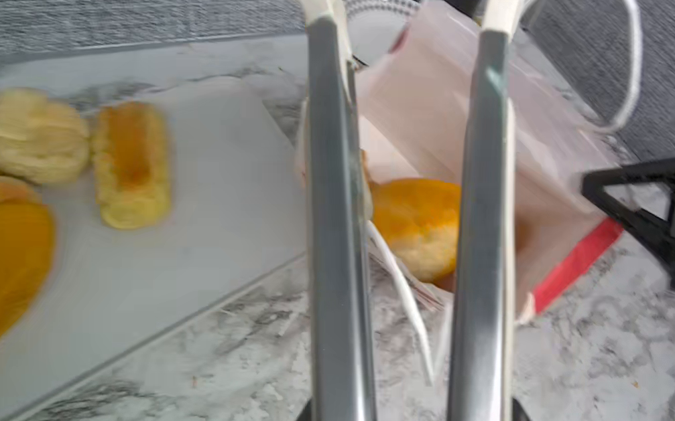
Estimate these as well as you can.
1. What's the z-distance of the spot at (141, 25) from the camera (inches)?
24.7 in
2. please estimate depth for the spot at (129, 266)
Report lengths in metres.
0.466 m
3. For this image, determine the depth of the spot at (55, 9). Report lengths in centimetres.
57.8 cm
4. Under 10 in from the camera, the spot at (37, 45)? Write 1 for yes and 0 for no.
0
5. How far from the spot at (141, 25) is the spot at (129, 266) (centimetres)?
33.3 cm
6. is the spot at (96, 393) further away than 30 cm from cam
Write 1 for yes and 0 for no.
1
